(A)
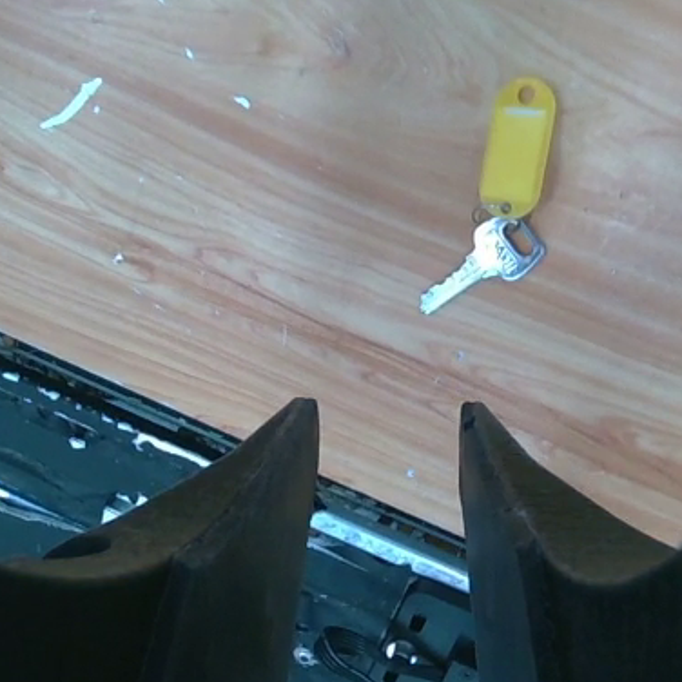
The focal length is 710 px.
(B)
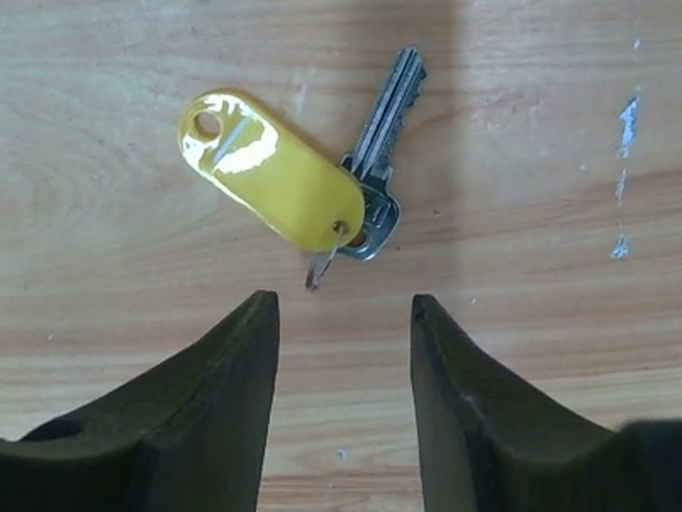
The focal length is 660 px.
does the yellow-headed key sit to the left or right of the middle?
Left.
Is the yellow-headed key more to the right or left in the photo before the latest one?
Right.
